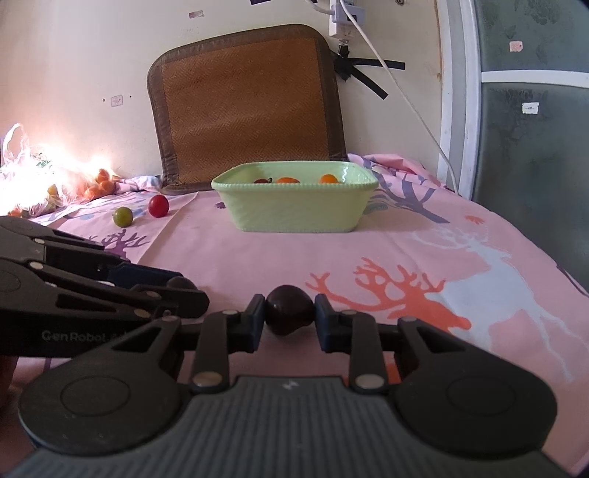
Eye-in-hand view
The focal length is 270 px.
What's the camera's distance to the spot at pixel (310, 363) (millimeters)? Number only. 134
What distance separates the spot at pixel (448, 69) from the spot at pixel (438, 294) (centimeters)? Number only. 56.0
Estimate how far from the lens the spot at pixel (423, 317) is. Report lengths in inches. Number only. 6.3
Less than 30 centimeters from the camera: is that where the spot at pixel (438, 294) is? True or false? True.
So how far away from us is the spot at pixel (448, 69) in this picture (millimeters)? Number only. 456
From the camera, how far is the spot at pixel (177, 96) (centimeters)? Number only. 48.1
